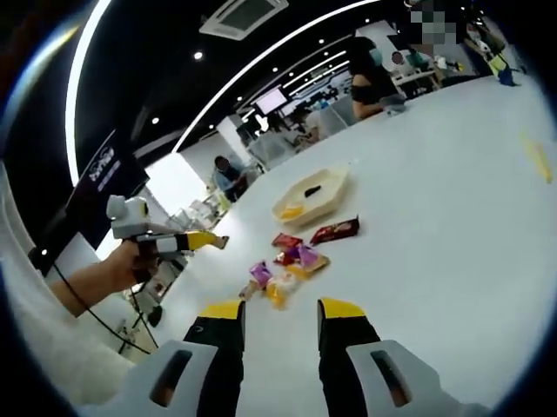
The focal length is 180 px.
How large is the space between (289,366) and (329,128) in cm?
198.0

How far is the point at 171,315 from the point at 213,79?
4.36m

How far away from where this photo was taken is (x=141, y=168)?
66.3 cm

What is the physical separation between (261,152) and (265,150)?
50 mm

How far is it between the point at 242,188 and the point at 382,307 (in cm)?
271.5

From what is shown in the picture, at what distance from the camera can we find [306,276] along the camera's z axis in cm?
26.3

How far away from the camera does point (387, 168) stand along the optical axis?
352mm

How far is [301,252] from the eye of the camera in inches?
11.30

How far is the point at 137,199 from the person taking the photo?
0.776 ft

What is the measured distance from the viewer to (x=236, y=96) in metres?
4.46

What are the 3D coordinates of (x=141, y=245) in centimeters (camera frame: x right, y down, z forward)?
(-21.3, 4.6, 21.9)

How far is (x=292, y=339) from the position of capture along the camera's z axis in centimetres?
18.7

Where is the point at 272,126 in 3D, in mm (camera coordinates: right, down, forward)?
(-100, -1016, 1938)

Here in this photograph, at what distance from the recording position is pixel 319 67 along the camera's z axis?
14.086 ft

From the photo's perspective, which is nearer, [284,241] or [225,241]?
[225,241]

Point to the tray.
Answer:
(326, 201)

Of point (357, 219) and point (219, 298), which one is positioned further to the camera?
point (219, 298)
